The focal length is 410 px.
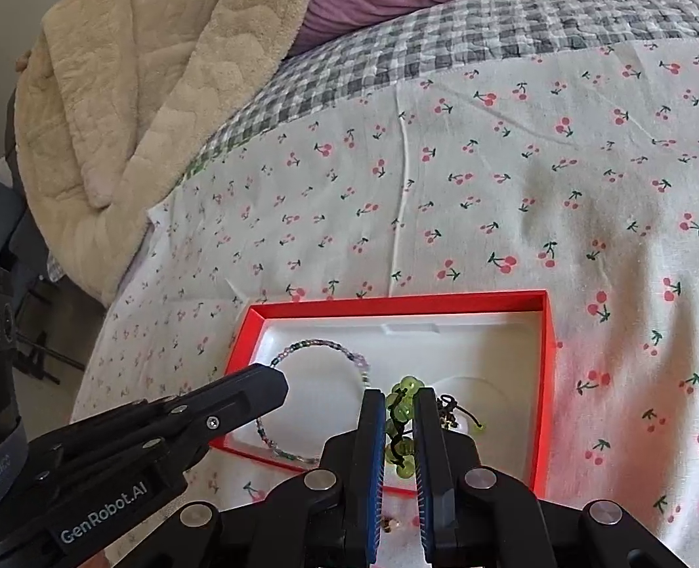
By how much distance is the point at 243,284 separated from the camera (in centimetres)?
34.6

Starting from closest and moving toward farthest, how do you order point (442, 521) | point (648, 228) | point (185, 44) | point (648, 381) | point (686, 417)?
point (442, 521) → point (686, 417) → point (648, 381) → point (648, 228) → point (185, 44)

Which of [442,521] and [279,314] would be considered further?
[279,314]

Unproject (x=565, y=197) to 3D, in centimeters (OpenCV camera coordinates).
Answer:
(13.4, -5.6, 22.5)

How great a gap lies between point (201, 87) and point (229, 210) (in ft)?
0.90

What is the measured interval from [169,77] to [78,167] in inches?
10.33

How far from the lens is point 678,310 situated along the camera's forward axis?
156mm

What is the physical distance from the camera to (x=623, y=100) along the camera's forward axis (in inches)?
8.93

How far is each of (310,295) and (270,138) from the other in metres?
0.20

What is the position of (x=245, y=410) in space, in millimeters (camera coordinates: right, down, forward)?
(-43, 50, 154)

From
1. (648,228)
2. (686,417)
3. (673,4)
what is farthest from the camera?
(673,4)

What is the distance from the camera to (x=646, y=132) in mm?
216

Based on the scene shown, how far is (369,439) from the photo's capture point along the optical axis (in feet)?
0.30

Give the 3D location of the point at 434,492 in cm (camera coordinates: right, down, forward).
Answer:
(1.6, 4.3, 7.3)

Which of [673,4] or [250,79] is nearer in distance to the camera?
[673,4]

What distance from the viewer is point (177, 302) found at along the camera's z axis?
1.331ft

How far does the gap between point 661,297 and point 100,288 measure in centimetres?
77.5

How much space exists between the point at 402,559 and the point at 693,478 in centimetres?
14.8

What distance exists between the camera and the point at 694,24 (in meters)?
0.20

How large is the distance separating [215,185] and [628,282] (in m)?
0.43

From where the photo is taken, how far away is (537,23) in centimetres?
29.7

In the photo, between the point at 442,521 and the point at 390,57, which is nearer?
the point at 442,521

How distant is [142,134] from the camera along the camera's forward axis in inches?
25.94
